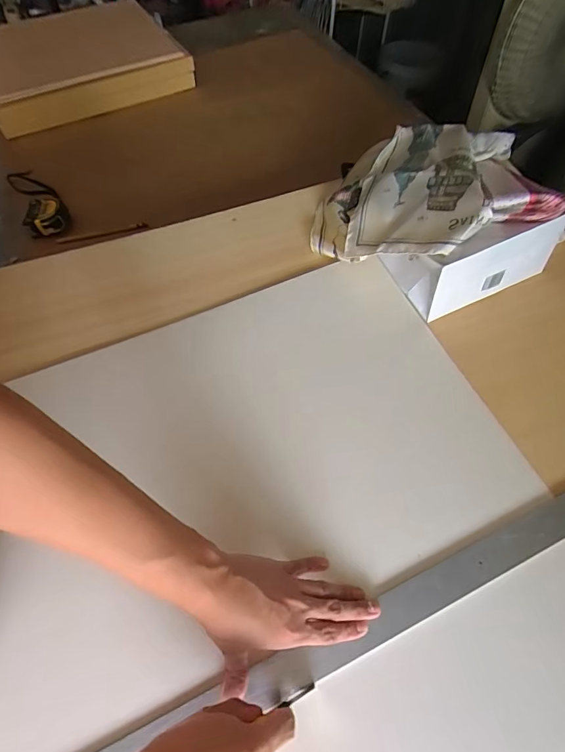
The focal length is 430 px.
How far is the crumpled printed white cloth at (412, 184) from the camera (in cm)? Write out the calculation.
Edges: (311, 227), (492, 213)
True size ≈ 26.1 cm
Size in pixels = √((492 − 311)² + (227 − 213)²) = 182 px
Distance = focal length × true size / size in pixels = 430 × 26.1 / 182 = 61.7 cm
